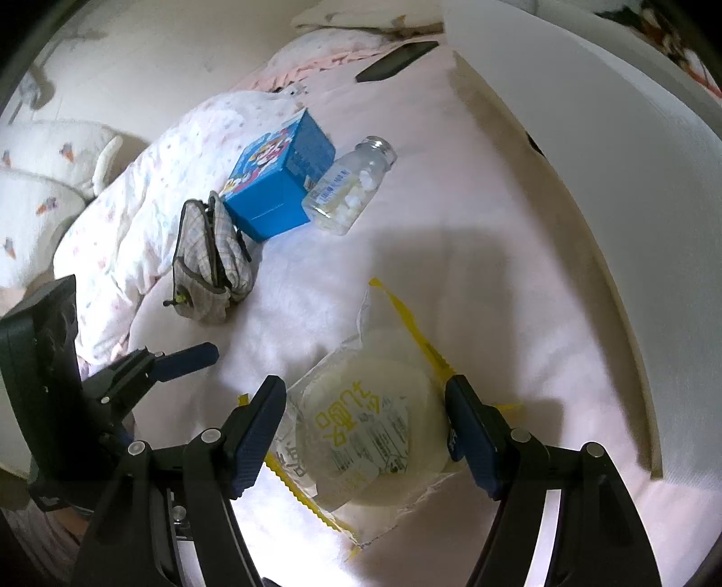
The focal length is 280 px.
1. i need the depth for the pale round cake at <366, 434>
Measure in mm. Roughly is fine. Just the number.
92
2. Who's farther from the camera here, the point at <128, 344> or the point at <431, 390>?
point at <128, 344>
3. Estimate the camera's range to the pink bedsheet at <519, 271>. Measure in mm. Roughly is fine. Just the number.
119
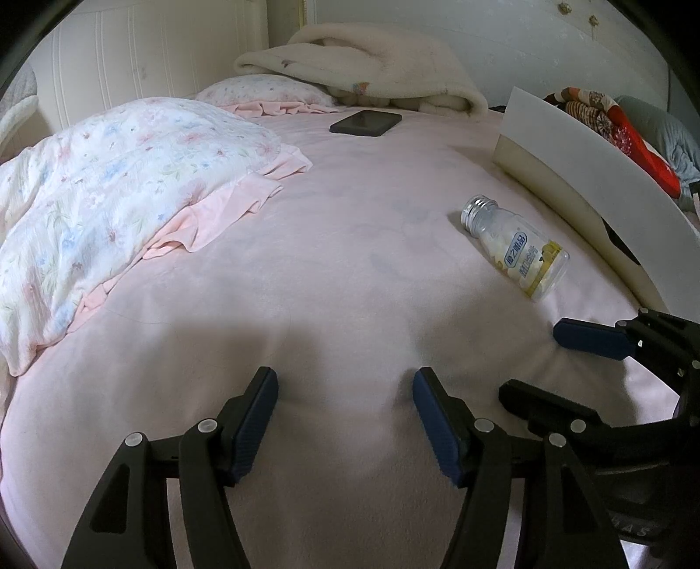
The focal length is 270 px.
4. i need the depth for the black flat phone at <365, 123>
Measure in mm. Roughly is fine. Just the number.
368
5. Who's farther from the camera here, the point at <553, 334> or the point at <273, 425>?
point at <553, 334>
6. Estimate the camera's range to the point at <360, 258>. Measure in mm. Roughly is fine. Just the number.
158
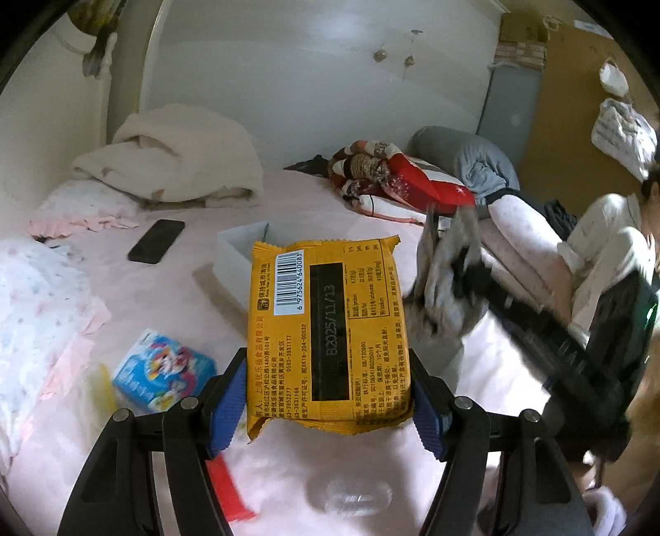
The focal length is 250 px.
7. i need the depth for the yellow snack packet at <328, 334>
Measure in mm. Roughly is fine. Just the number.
99
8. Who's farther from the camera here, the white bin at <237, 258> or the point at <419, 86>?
point at <419, 86>
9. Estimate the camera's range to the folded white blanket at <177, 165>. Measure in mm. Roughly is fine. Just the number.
538
